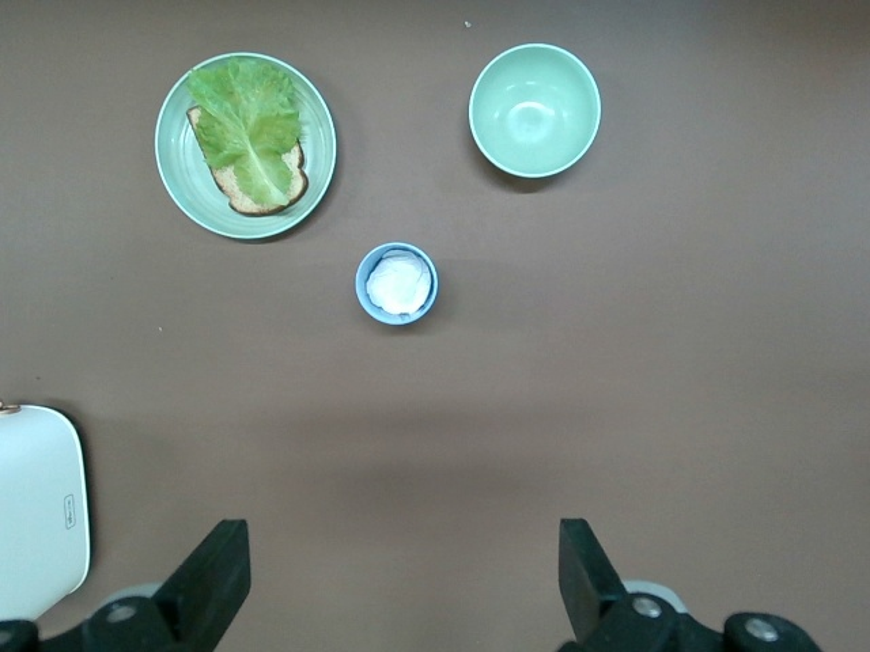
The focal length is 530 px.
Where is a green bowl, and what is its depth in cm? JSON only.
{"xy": [536, 101], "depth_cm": 57.6}
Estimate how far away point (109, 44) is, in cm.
59.2
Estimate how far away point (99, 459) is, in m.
0.633
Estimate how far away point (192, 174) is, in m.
0.589
